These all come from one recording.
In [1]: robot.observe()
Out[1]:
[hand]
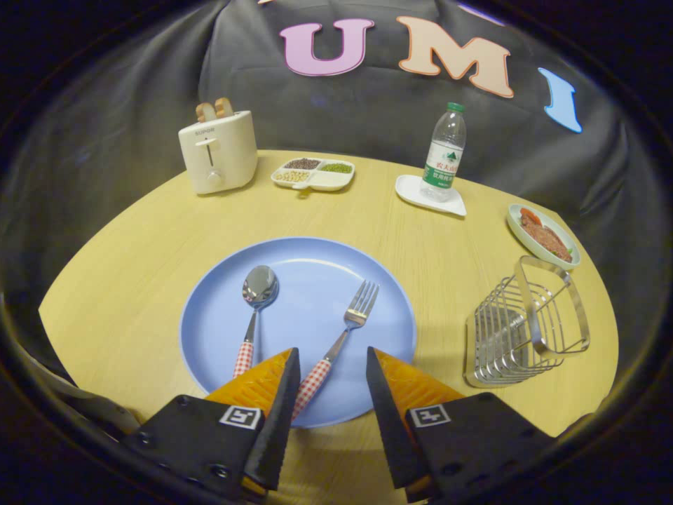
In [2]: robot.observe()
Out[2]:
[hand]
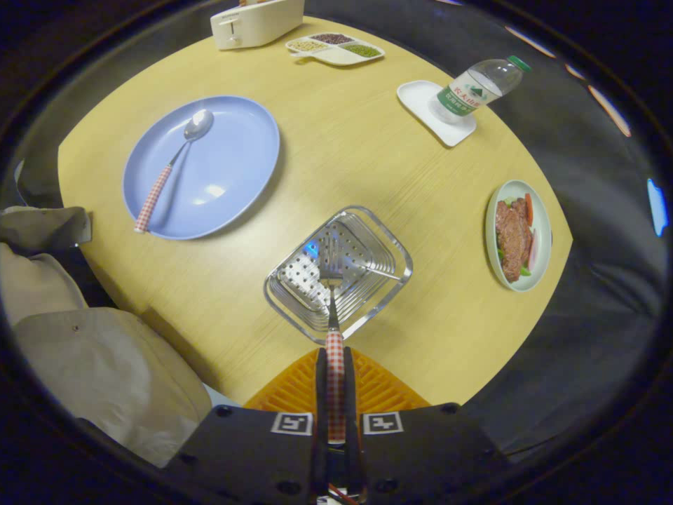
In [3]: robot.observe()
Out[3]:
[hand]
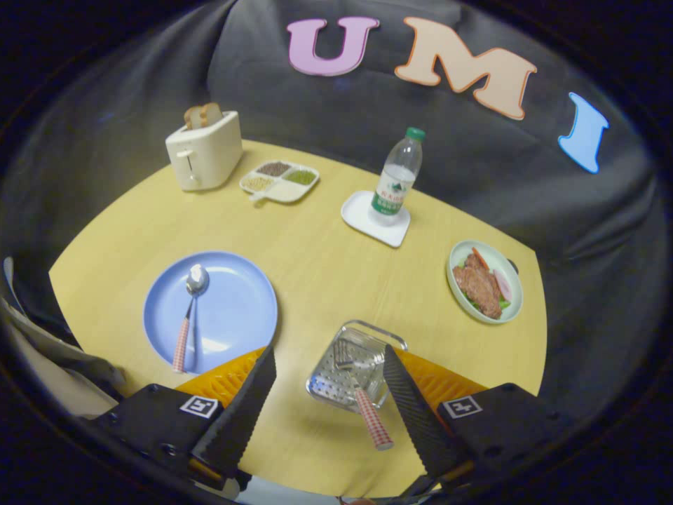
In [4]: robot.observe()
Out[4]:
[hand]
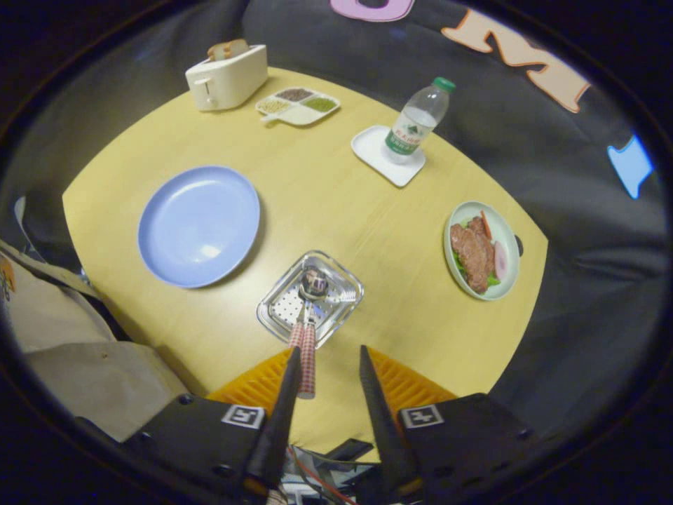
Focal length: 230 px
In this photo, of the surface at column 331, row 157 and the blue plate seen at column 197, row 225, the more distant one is the surface at column 331, row 157.
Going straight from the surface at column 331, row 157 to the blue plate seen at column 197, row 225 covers 27 centimeters.
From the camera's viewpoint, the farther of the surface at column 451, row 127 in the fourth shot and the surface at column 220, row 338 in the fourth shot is the surface at column 451, row 127 in the fourth shot.
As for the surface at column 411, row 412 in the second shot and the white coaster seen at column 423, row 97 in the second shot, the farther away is the white coaster seen at column 423, row 97 in the second shot.
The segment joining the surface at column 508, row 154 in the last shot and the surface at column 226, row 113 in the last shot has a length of 68 centimeters.
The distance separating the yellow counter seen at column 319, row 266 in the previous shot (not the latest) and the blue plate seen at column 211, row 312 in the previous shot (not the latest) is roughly 19 centimeters.
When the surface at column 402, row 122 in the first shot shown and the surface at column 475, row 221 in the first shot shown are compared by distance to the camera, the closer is the surface at column 475, row 221 in the first shot shown.
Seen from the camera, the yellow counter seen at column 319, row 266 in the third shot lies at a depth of 38 centimeters.
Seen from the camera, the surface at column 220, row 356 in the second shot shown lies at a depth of 25 centimeters.
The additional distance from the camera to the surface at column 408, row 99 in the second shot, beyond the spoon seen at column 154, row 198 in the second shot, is 7 centimeters.
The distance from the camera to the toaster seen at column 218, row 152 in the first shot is 34 centimeters.
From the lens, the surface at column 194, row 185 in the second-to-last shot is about 44 centimeters away.
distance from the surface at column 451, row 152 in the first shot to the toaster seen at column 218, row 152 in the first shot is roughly 41 centimeters
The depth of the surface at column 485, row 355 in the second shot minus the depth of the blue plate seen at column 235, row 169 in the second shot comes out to 7 centimeters.
